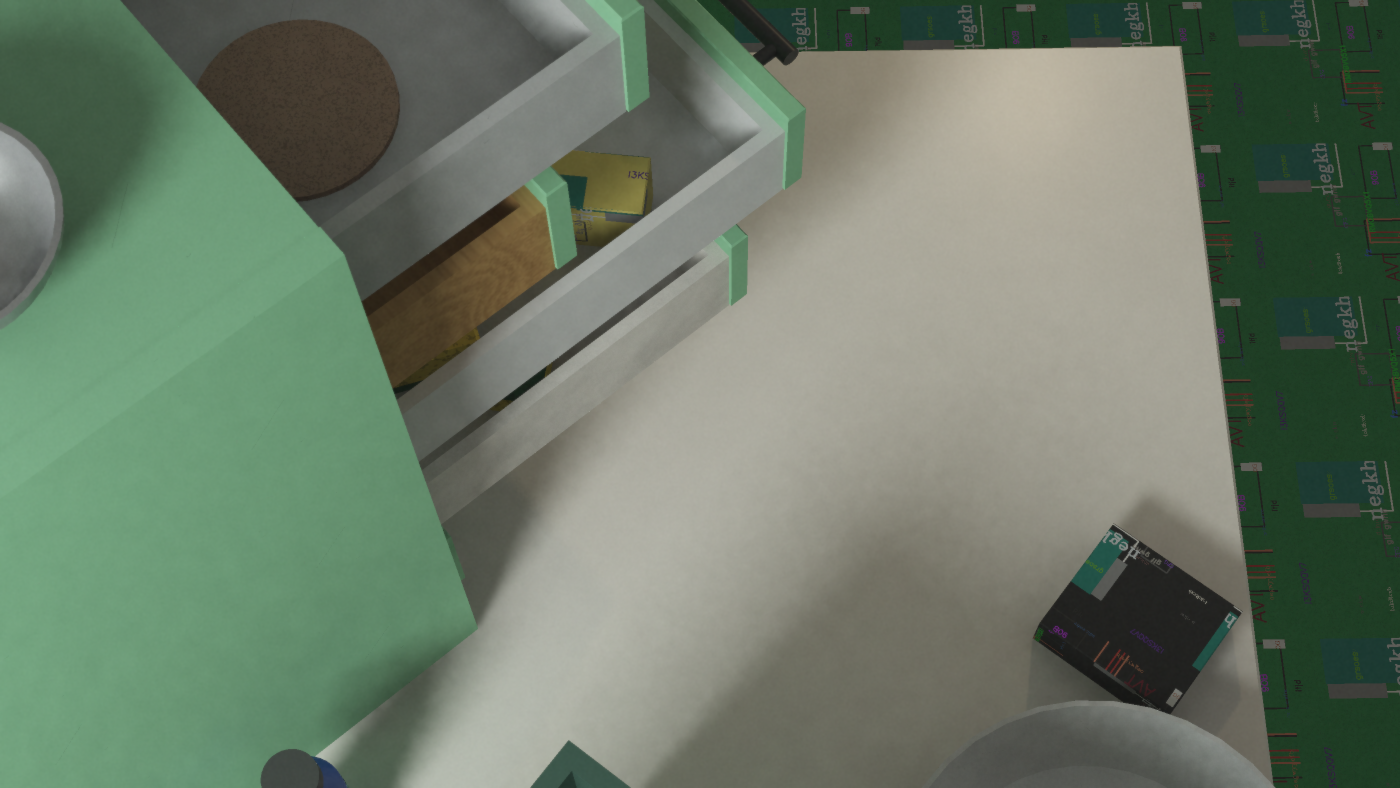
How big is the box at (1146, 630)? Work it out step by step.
True span ≈ 8.8 cm
Edge pixels: (1073, 579), (1201, 669)
Apparent span = sqrt((1201 - 1073)^2 + (669 - 579)^2) = 156 px
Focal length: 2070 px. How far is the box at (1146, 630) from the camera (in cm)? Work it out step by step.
Depth = focal length * true span / apparent span = 2070 * 8.8 / 156 = 116.8 cm
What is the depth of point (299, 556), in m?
0.977
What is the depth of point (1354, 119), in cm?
231.6
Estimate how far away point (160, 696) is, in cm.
98.6
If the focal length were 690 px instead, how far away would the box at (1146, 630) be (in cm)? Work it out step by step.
Depth = focal length * true span / apparent span = 690 * 8.8 / 156 = 38.9 cm
